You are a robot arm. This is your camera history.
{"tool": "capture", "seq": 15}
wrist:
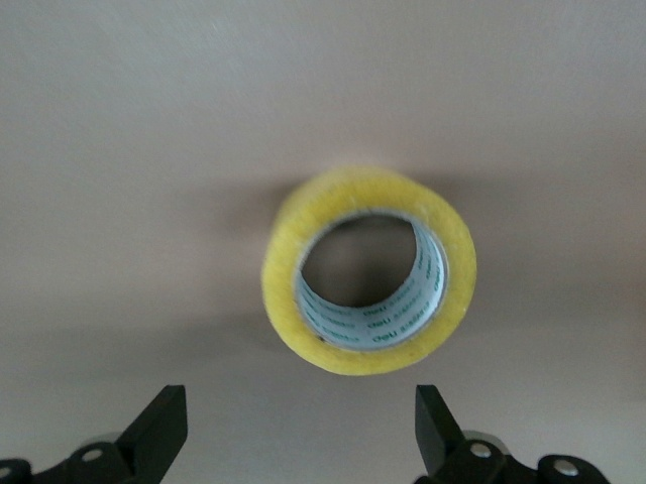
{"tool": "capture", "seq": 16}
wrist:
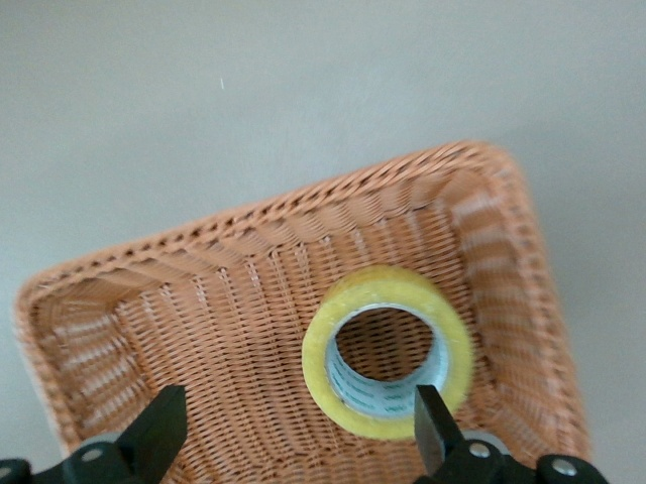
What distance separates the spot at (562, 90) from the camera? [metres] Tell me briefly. About 0.282 m.
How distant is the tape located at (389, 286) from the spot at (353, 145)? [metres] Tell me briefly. Approximately 0.114 m.
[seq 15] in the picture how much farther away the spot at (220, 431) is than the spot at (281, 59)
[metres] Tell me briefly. Something like 0.074 m.
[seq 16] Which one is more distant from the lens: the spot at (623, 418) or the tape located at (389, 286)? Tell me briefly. It's the spot at (623, 418).
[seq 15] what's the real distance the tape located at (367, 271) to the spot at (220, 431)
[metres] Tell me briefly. The distance is about 0.158 m.
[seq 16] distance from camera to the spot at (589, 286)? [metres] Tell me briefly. Maybe 0.298 m.
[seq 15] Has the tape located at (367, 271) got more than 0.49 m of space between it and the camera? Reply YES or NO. NO
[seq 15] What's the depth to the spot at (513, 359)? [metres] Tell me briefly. 0.284 m, roughly.
